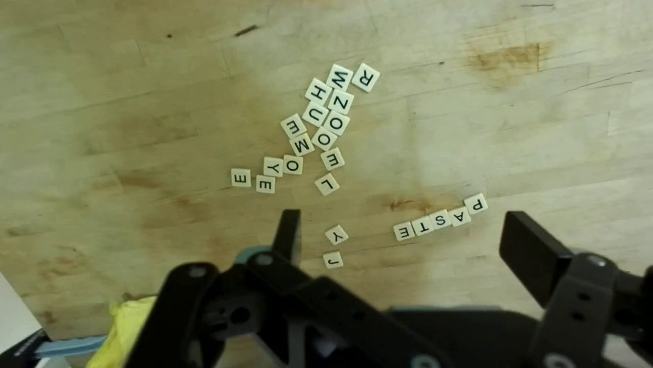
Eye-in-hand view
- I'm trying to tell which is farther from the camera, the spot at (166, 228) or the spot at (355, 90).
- the spot at (166, 228)
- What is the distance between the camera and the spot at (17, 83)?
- around 345 mm
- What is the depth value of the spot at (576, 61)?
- around 304 mm
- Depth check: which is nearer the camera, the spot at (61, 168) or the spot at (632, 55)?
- the spot at (632, 55)
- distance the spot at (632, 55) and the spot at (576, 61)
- around 42 mm
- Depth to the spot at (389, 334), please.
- around 76 mm
